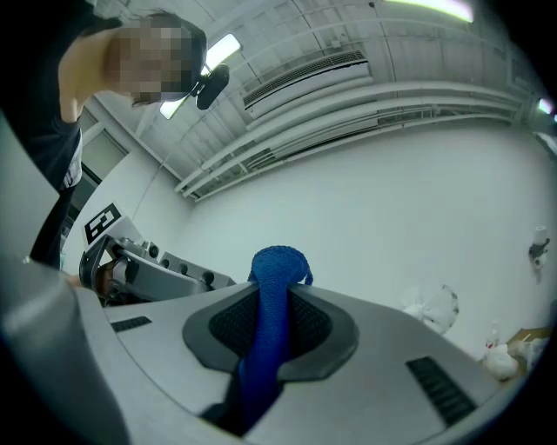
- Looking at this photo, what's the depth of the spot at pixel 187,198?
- About 2.28 m.
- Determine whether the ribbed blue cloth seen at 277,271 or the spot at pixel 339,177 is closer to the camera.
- The ribbed blue cloth seen at 277,271.
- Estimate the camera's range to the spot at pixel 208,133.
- About 1.55 m.
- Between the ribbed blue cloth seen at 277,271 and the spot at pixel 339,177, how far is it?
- About 1.14 m.
